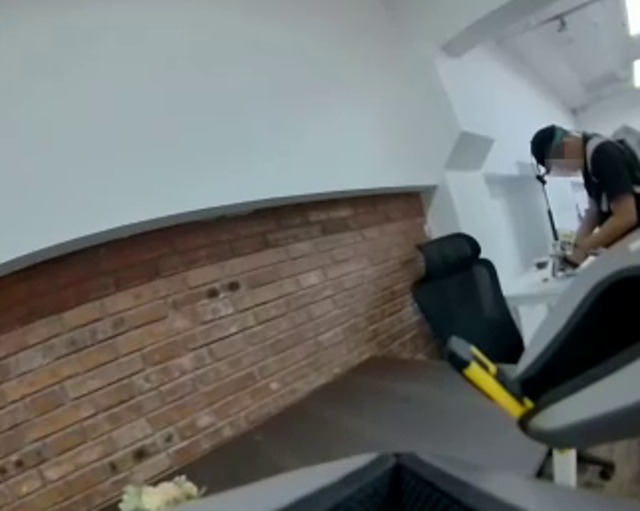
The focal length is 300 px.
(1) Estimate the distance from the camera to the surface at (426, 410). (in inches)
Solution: Around 25.0 inches.
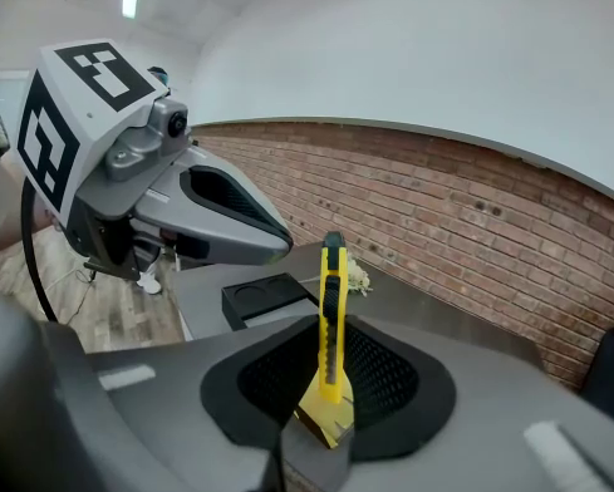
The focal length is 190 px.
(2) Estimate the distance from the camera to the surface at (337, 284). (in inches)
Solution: Around 4.5 inches.
